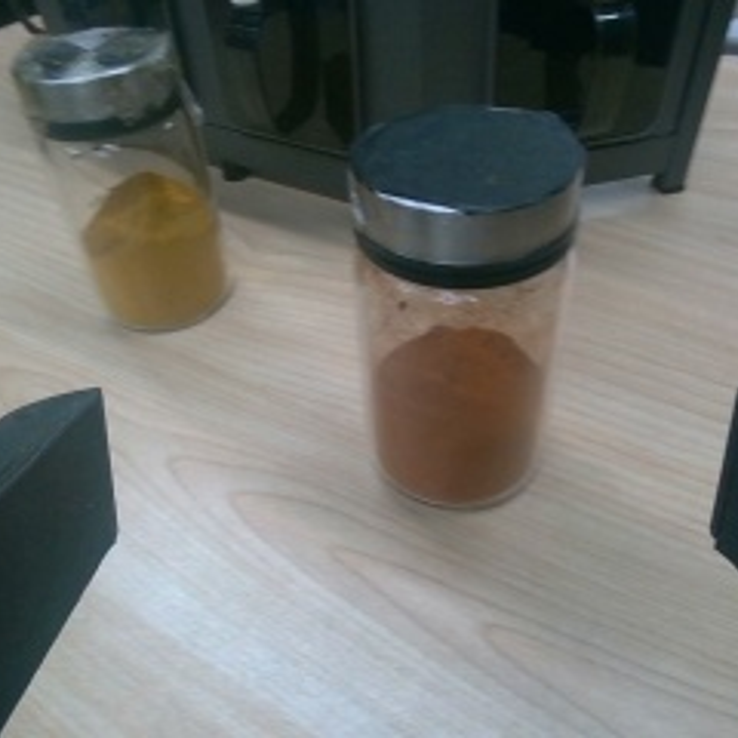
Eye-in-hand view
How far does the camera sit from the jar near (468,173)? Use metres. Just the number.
0.148
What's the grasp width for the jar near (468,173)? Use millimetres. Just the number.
49
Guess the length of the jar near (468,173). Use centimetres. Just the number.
11.3
